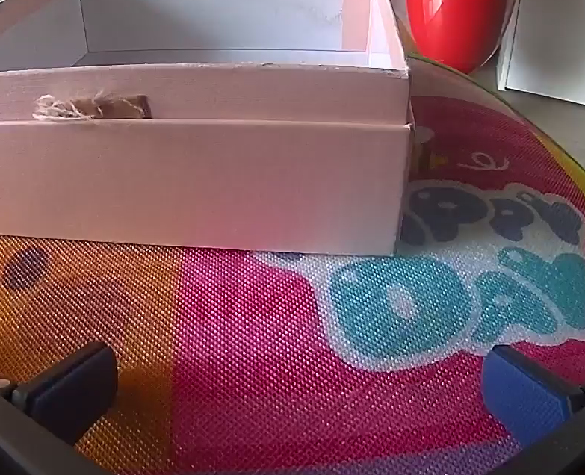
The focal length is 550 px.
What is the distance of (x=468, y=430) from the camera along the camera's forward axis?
13.8cm

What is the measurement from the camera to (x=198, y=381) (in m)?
0.152

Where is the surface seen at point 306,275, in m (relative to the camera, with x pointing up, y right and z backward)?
(-0.012, 0.005, -0.185)

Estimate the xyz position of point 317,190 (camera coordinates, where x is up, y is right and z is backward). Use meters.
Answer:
(0.015, 0.008, -0.175)

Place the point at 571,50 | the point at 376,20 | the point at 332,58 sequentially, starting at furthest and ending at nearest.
the point at 571,50
the point at 332,58
the point at 376,20

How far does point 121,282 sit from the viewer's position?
182 millimetres

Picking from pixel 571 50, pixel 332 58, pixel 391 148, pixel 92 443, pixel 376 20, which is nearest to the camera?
pixel 92 443

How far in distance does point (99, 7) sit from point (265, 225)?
0.759 ft

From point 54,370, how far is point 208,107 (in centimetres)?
8.9

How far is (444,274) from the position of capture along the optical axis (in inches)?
7.27

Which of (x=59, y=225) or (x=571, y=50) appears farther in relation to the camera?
(x=571, y=50)

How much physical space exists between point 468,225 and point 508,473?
151 mm

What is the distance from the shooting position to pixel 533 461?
0.212 ft

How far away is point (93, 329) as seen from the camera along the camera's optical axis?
165 mm

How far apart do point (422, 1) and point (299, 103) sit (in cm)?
108.1

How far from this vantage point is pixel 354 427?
0.461 ft

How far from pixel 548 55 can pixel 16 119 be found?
1.580m

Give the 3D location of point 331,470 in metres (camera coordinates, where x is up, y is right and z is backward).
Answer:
(-0.058, 0.009, -0.130)

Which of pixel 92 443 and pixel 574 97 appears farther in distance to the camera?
pixel 574 97

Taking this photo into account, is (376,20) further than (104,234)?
Yes

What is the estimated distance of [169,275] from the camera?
18.5 cm

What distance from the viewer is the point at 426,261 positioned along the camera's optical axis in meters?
0.190

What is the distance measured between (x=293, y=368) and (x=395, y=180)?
6.5 cm
